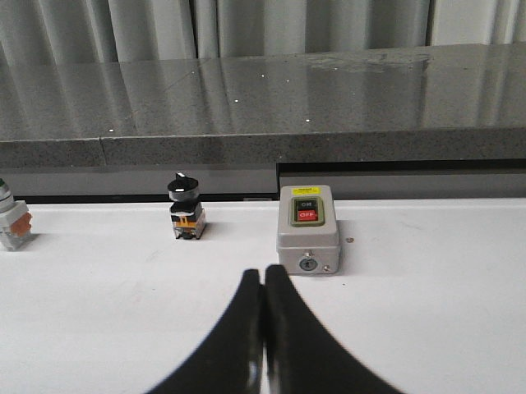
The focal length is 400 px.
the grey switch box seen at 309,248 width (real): 5.5 centimetres.
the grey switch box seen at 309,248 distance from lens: 37.9 centimetres.
